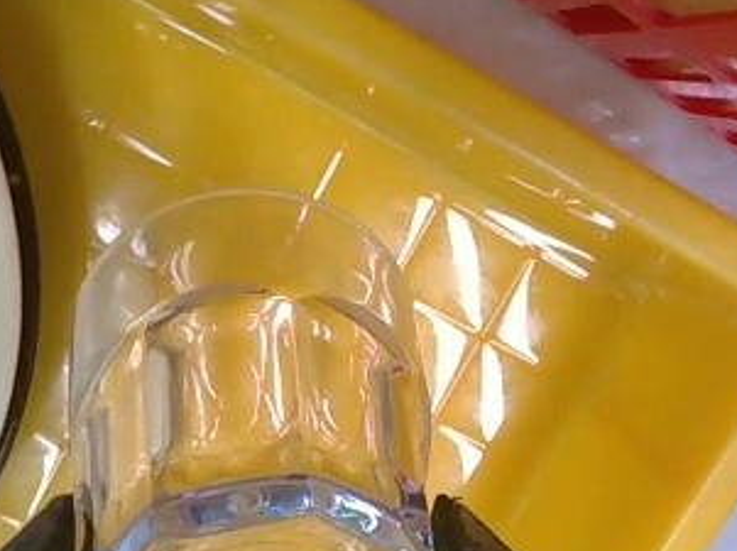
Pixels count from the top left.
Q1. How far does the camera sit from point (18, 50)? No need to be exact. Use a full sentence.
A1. Seen from the camera, point (18, 50) lies at a depth of 9 inches.

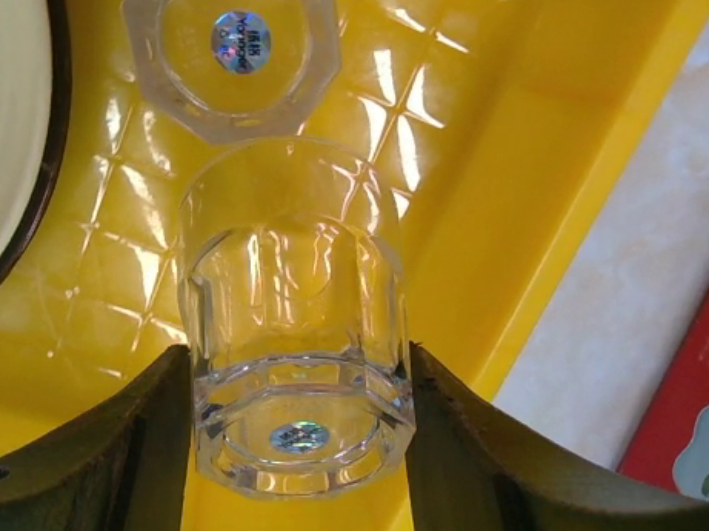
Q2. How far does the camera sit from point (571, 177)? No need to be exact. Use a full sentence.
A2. Seen from the camera, point (571, 177) lies at a depth of 7 inches.

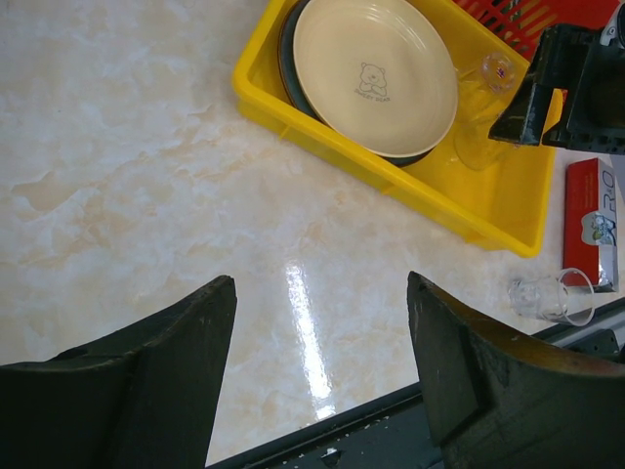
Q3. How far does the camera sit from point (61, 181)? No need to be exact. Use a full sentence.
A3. Seen from the camera, point (61, 181) lies at a depth of 12 inches.

